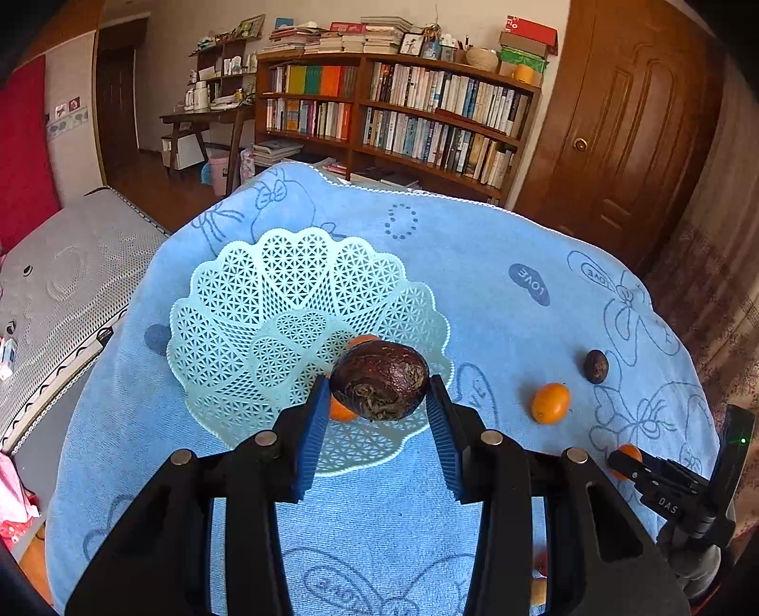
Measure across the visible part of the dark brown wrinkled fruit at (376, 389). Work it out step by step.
Physical size ~ 3.3 cm
Edge pixels: (369, 419), (389, 342)
Size in the image = sqrt((389 - 369)**2 + (419 - 342)**2) = 80 px
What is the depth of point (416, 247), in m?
0.387
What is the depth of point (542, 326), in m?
0.323
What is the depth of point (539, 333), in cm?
31.5
